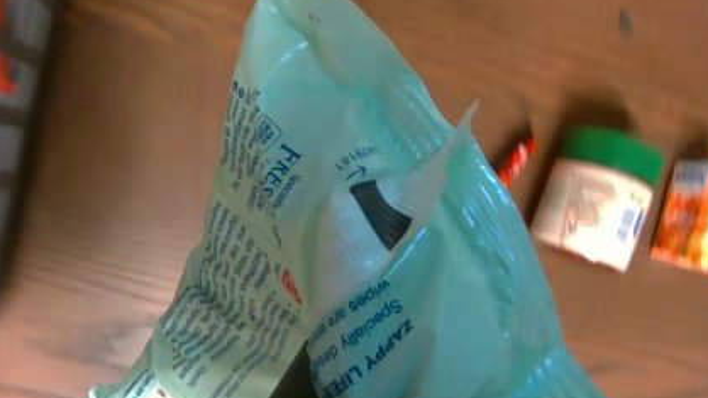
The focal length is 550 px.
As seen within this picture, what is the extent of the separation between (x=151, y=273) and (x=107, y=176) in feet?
0.23

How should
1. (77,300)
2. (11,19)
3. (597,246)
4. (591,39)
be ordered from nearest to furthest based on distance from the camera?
(11,19) < (597,246) < (77,300) < (591,39)

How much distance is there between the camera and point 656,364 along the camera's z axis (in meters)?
0.43

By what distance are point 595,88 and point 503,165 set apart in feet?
0.31

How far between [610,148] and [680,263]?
0.14 meters

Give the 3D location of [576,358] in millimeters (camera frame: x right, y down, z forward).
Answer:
(168, 120, 420)

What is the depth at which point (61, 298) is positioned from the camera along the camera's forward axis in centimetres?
37.0

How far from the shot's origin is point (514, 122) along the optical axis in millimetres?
403

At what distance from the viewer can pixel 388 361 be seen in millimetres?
69

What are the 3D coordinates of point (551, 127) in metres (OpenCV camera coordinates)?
(0.146, -0.053, 0.407)

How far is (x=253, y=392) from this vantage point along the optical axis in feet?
0.33

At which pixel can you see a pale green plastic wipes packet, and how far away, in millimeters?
[366,258], 72 millimeters

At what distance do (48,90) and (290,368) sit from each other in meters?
0.35

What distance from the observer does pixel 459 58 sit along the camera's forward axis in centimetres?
39.4

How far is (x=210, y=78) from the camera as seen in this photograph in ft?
1.22

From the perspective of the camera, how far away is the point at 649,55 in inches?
16.24

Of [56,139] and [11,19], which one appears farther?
[56,139]
